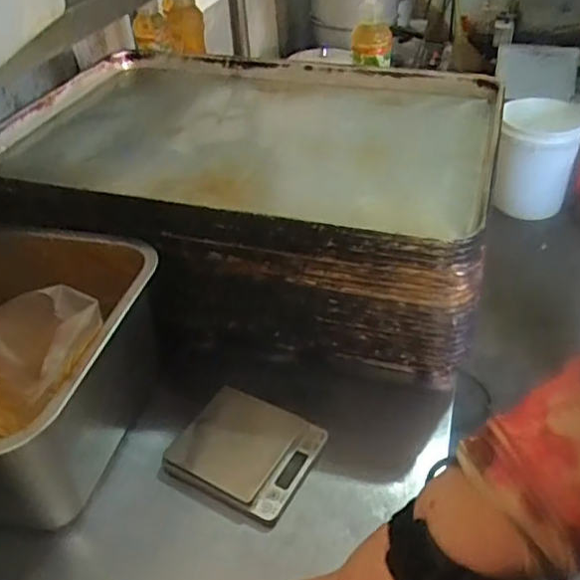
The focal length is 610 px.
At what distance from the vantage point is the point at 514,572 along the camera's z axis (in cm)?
33.7

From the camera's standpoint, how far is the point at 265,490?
551mm

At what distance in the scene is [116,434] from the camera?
59.3 cm

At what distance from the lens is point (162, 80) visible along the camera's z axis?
93.0cm

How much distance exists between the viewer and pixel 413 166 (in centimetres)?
67.3

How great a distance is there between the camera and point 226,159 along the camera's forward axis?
2.281 ft

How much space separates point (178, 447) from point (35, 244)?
259 mm

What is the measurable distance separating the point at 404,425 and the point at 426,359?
0.13 meters

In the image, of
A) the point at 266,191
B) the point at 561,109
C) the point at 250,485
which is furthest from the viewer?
the point at 561,109

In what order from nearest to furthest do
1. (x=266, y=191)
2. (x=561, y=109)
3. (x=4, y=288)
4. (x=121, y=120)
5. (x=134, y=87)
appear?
1. (x=266, y=191)
2. (x=4, y=288)
3. (x=121, y=120)
4. (x=134, y=87)
5. (x=561, y=109)

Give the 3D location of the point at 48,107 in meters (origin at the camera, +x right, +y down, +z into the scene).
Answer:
(-0.320, -0.241, 0.809)

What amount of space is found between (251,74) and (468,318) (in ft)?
1.69

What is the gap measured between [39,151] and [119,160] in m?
0.12

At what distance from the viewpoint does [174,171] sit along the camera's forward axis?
66.9 centimetres

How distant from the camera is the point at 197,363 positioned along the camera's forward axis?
72.9cm

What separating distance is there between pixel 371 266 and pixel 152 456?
274 mm

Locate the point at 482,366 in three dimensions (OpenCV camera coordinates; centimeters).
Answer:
(55.8, 22.2, 175.2)

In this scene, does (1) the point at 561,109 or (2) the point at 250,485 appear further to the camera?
(1) the point at 561,109

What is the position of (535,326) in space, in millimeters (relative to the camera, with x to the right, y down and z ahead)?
(835, 125, 2036)

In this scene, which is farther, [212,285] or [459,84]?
[459,84]

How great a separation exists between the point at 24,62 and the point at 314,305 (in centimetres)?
77.6

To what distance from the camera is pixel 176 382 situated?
0.74 m

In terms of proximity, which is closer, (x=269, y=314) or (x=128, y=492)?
(x=128, y=492)
